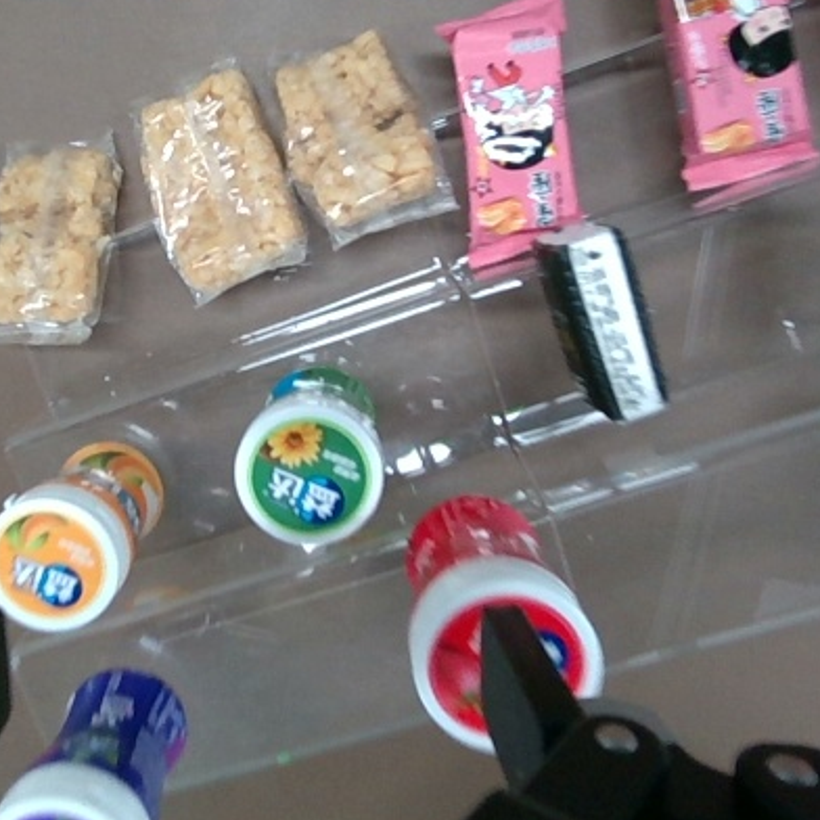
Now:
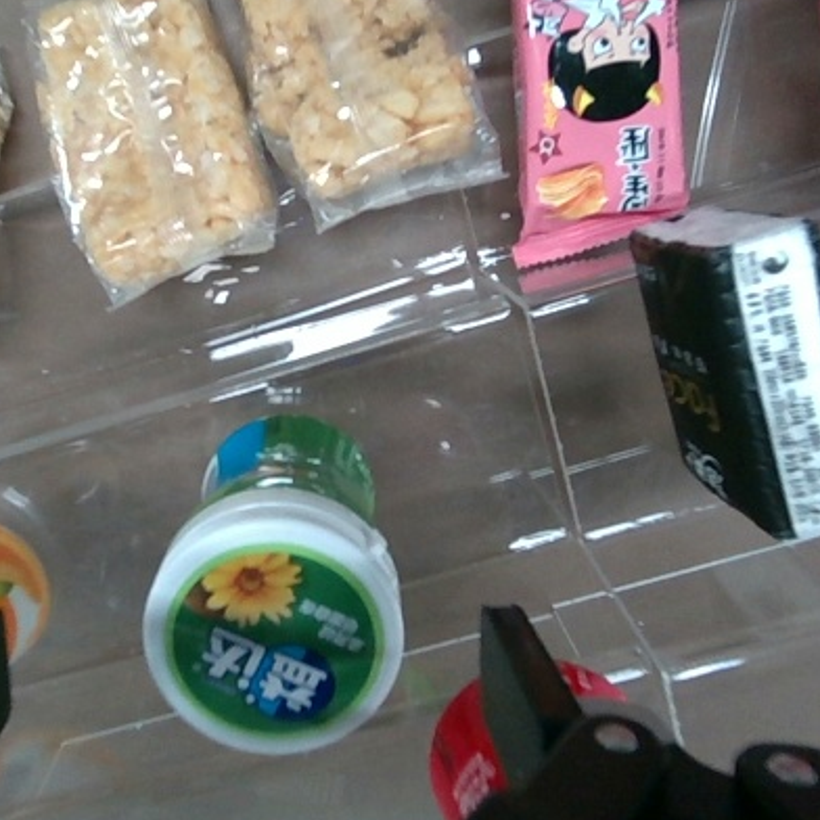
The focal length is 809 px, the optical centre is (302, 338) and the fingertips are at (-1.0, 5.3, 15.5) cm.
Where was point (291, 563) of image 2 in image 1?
[317, 429]
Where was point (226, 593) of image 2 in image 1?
[281, 447]
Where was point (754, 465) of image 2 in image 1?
[595, 375]
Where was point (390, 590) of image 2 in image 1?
[373, 444]
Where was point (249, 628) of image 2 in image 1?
[295, 468]
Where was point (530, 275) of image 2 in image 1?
[479, 273]
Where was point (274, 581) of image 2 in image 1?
[308, 439]
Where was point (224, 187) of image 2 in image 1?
[271, 222]
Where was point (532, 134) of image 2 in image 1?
[472, 180]
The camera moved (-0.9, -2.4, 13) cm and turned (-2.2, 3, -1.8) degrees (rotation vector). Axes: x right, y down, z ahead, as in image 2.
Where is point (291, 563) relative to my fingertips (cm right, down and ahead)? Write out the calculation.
Same point in image 1: (317, 429)
Lens distortion: small
Without the rotation = (317, 429) rotated by (2.2, -3, 1.8) degrees = (272, 397)
Disparity in y = 397 - 563 = -166 px
Pixels from centre = 397 - 338 = 59 px
Depth = (focal length * move down - pixels from centre * move ahead) / disparity = (809 * (-2.4) - 59 * 13) / (-166) = (-1941.6 - 767) / (-166) = -2708.6 / (-166) = 16.3 cm
Right of the camera = (x - centre x) * depth / focal length = (291 - 302) * 16.3 / 809 = -0.2 cm
Down from the camera = (y - centre y) * depth / focal length = (563 - 338) * 16.3 / 809 = 4.5 cm
From the fingertips = (right, down, depth) - fingertips = (-0.2, 4.5, 16.3) - (-1.0, 5.3, 15.5) = (0.8, -0.8, 0.8) cm
Between the fingers? maybe
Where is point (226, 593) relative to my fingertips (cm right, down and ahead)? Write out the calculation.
Same point in image 1: (281, 447)
Lens distortion: small
Without the rotation = (281, 447) rotated by (2.2, -3, 1.8) degrees = (236, 414)
Disparity in y = 414 - 593 = -179 px
Pixels from centre = 414 - 338 = 76 px
Depth = (focal length * move down - pixels from centre * move ahead) / disparity = (809 * (-2.4) - 76 * 13) / (-179) = (-1941.6 - 988) / (-179) = -2929.6 / (-179) = 16.4 cm
Right of the camera = (x - centre x) * depth / focal length = (226 - 302) * 16.4 / 809 = -1.5 cm
Down from the camera = (y - centre y) * depth / focal length = (593 - 338) * 16.4 / 809 = 5.2 cm
From the fingertips = (right, down, depth) - fingertips = (-1.5, 5.2, 16.4) - (-1.0, 5.3, 15.5) = (-0.5, -0.1, 0.9) cm
Between the fingers? maybe
